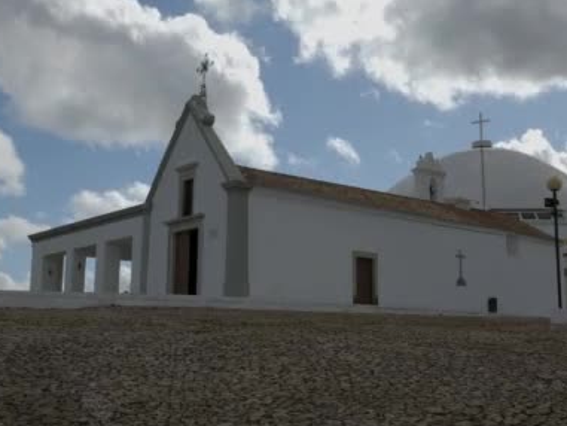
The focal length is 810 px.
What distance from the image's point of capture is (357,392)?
8399 millimetres

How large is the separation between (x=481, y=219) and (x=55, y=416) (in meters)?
27.0

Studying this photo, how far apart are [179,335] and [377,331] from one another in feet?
11.7

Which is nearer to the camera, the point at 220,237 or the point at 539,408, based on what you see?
the point at 539,408

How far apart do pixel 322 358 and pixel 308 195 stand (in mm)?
15284

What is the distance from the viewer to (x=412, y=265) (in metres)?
28.2

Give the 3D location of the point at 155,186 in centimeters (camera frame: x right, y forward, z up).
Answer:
(-447, 2833, 91)

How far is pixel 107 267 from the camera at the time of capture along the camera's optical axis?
31.1 meters

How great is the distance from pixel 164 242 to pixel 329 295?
19.5 feet

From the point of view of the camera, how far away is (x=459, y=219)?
3032 cm

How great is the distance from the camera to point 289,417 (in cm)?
742

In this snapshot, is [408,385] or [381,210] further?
[381,210]

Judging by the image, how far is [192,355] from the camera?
10.2 meters

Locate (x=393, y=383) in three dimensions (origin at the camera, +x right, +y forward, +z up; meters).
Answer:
(1.20, 8.85, -1.86)

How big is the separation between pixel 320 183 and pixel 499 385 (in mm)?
19321

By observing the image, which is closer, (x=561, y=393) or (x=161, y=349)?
(x=561, y=393)

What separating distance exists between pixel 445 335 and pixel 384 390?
5305 millimetres

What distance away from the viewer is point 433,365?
998 centimetres

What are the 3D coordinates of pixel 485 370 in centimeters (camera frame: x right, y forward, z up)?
(245, 983, -190)

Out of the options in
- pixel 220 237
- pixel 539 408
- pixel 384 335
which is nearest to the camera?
pixel 539 408

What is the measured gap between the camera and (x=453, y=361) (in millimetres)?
10398

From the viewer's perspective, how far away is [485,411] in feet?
25.4

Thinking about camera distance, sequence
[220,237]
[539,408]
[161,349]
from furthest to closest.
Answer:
1. [220,237]
2. [161,349]
3. [539,408]
